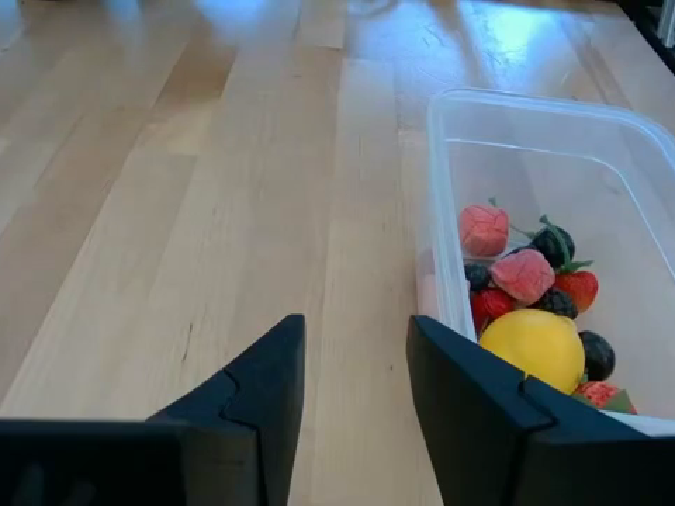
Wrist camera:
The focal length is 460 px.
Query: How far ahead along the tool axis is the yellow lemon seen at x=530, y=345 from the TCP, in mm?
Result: Something like 96 millimetres.
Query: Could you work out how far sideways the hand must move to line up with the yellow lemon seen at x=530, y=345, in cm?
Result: Roughly 9.9 centimetres to the right for the yellow lemon seen at x=530, y=345.
